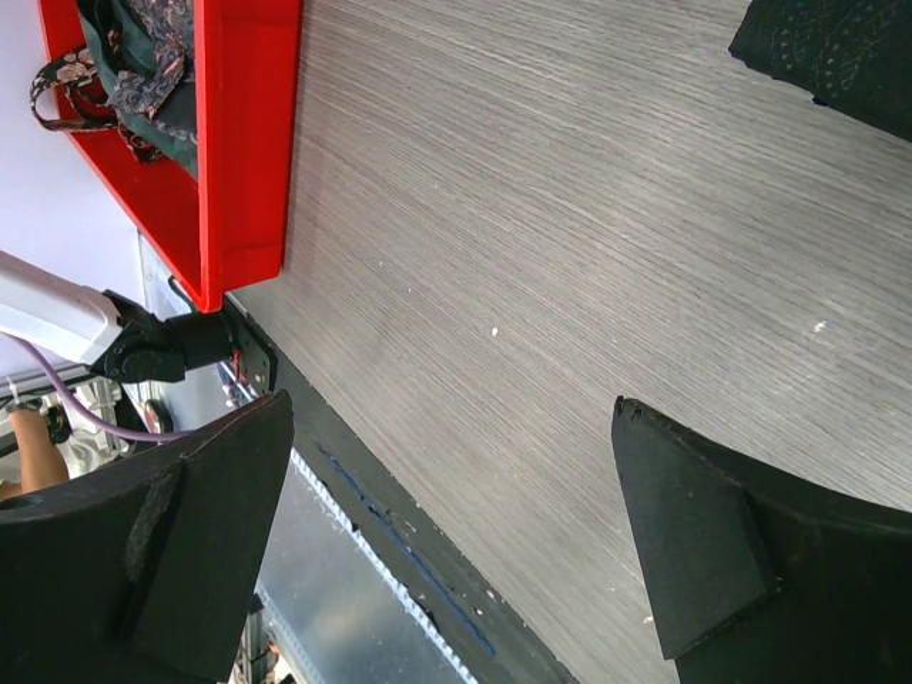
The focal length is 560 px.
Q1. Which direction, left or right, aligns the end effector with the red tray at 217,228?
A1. Left.

